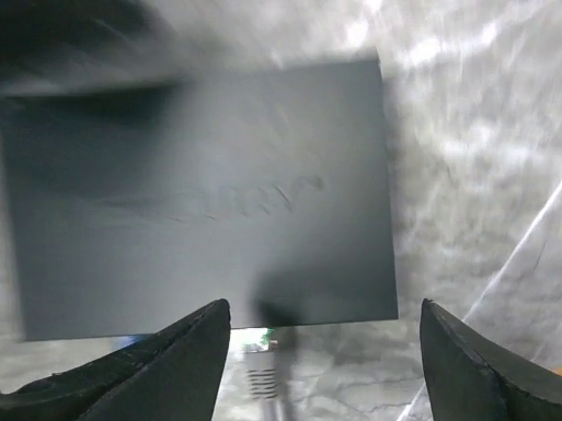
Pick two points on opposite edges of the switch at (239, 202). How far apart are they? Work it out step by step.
Actual span ≈ 15.4 cm
Endpoints: (11, 227), (389, 186)
Span in the image = sqrt((389 - 11)^2 + (227 - 186)^2) = 380 px
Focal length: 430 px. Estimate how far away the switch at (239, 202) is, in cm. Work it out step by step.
Depth = focal length * actual span / span in the image = 430 * 15.4 / 380 = 17.4 cm
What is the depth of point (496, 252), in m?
0.183
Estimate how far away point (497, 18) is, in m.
0.175
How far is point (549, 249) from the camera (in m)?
0.180
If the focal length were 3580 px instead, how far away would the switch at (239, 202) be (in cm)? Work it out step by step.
Depth = focal length * actual span / span in the image = 3580 * 15.4 / 380 = 145.1 cm
